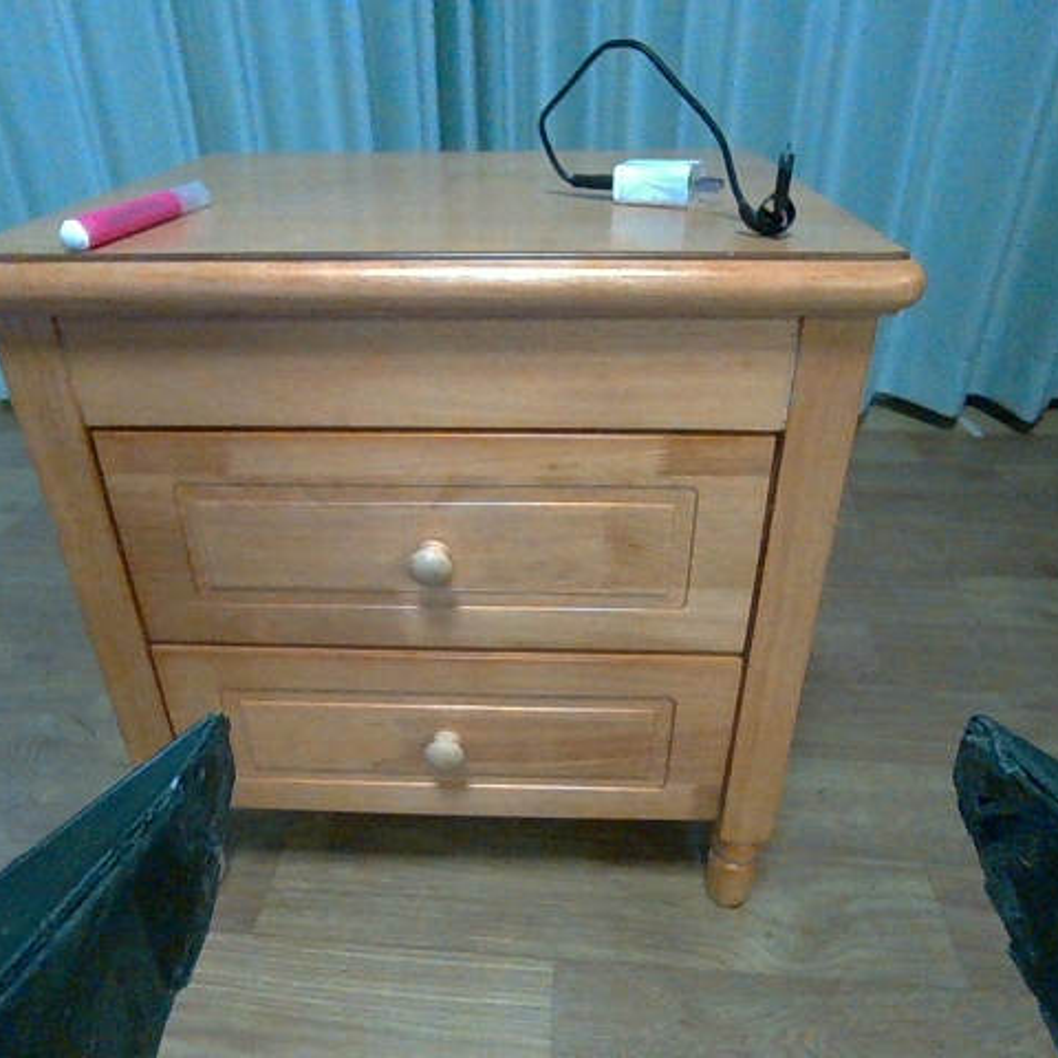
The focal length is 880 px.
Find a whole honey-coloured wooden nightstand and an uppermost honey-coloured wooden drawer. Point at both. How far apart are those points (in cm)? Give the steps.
Whole honey-coloured wooden nightstand: pixel (444, 457), depth ≈ 47.7 cm
Uppermost honey-coloured wooden drawer: pixel (144, 373), depth ≈ 46.1 cm
Gap across the image ≈ 16.3 cm
Depth gap = 47.7 - 46.1 = 1.6 cm
Distance = √(gap across the image² + depth gap²) = √(16.3² + 1.6²) = 16.4 cm
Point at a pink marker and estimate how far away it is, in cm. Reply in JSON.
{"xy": [91, 230], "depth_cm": 43.9}
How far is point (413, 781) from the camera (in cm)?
60.8
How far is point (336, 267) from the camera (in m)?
0.423
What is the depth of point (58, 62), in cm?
124.3
